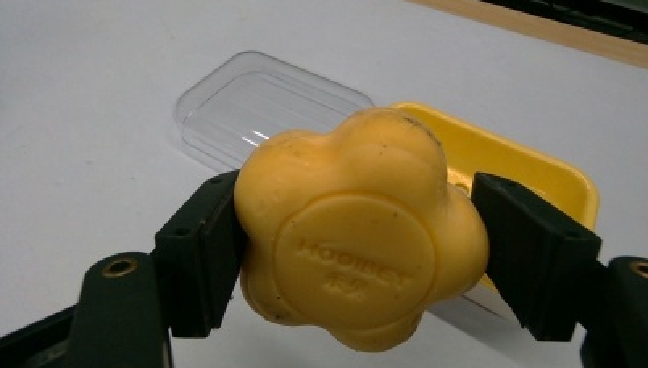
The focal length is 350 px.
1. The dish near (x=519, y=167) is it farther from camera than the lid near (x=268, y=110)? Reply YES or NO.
NO
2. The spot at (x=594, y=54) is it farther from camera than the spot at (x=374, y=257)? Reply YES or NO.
YES
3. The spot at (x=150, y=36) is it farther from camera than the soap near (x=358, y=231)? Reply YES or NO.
YES
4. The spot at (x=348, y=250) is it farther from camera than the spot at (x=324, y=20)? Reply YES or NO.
NO
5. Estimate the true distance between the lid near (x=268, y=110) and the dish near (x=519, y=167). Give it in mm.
Somewhere around 179 millimeters.
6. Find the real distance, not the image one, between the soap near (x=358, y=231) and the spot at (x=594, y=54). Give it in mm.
Close to 418 millimeters.
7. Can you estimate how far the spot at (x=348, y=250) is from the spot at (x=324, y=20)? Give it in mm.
I get 330 millimeters.
